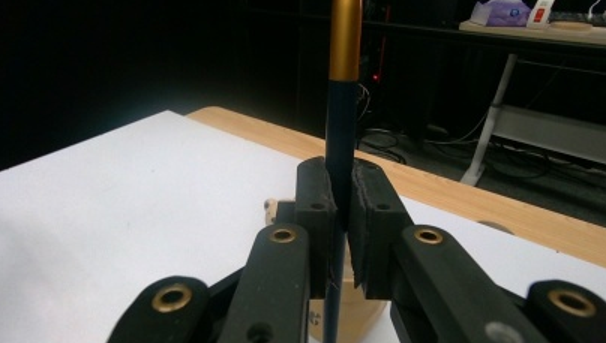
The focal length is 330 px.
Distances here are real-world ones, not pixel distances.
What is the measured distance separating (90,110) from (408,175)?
0.862 metres

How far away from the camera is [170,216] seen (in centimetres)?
35.1

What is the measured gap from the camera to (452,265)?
6.1 cm

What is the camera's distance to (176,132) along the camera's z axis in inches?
20.53

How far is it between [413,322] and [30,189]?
481 mm

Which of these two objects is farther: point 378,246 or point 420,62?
point 420,62

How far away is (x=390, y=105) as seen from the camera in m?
1.909

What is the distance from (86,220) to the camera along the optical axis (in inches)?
13.65

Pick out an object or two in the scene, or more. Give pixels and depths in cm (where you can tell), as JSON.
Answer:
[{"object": "gold band", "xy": [345, 42]}, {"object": "holder", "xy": [350, 315], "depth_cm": 20.0}]

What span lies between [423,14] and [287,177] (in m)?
1.370

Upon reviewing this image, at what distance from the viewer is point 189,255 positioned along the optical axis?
0.304 meters

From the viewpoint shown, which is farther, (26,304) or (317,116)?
(317,116)

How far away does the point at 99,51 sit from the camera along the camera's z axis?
2.879 ft

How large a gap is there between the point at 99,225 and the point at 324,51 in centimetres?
131.1

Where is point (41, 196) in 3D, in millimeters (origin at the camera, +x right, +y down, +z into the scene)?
(-307, 30, 382)

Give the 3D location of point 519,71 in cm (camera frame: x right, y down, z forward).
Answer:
(89.9, -41.7, 132.9)

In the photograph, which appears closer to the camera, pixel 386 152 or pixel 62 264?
pixel 62 264

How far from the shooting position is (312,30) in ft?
4.509
